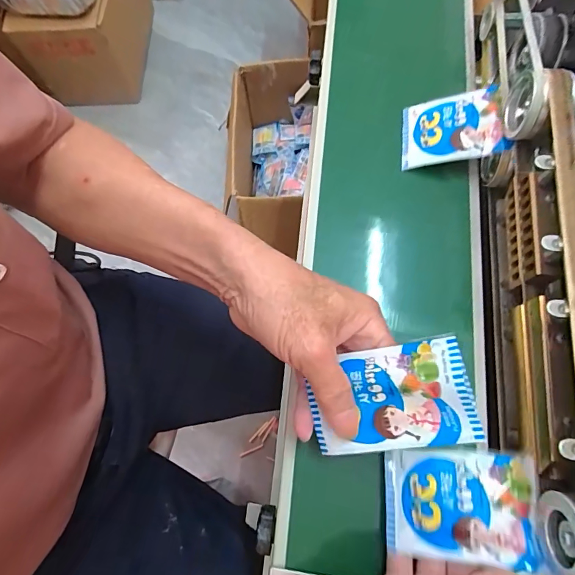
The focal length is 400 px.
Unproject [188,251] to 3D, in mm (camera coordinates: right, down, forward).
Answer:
(-69, -25, 275)

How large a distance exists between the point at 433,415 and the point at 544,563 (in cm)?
11.2

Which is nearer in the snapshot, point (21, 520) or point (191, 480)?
point (21, 520)

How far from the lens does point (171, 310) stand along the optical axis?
47.6 centimetres

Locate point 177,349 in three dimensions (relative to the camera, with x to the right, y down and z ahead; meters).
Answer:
(-0.133, 0.075, 0.478)

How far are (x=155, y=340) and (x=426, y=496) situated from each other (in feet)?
1.070

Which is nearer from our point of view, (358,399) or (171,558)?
(358,399)

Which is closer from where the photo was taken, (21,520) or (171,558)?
(21,520)

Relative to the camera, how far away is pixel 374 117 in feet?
2.146

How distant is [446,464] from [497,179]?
0.792ft

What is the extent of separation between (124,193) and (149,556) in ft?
1.211

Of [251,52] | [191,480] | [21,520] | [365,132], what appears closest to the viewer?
[21,520]

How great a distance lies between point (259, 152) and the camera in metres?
1.074

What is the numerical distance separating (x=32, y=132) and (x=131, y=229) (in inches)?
3.54

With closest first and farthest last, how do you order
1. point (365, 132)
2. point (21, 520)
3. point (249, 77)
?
point (21, 520) < point (365, 132) < point (249, 77)

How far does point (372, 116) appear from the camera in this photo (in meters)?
0.657

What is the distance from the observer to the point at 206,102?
122.0 cm

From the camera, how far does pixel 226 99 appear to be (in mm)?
1225

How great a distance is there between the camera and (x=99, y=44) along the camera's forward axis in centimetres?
103.1

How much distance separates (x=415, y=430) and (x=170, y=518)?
12.66 inches

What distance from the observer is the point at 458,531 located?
0.267 meters

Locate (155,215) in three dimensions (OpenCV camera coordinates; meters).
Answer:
(-0.094, -0.051, 0.279)

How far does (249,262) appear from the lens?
9.90 inches
